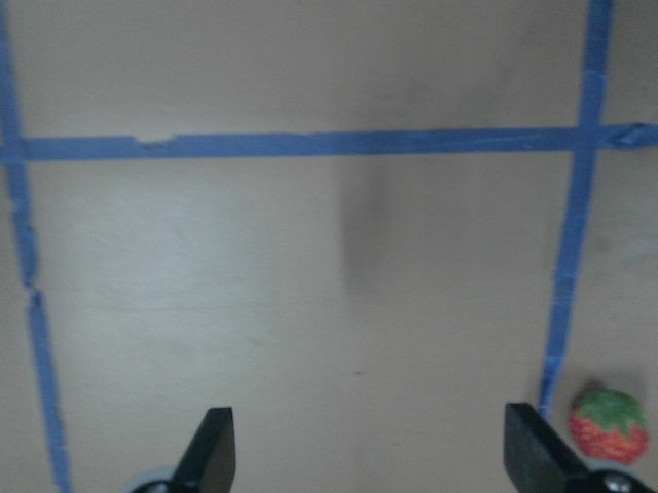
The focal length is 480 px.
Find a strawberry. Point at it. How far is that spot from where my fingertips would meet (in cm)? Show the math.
Where the fingertips would meet: at (366, 419), depth ≈ 16.0 cm
Strawberry: at (607, 418), depth ≈ 21.4 cm
Ahead = object depth - fingertip depth = 21.4 - 16.0 = 5.4 cm
Right of the fingertips ≈ 11.2 cm
Down from the fingertips ≈ 1.9 cm
Total distance = √(ahead² + right² + down²) = √(5.4² + 11.2² + 1.9²) = 12.6 cm
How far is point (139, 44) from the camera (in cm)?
19.6
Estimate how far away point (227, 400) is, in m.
0.238
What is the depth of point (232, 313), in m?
0.226
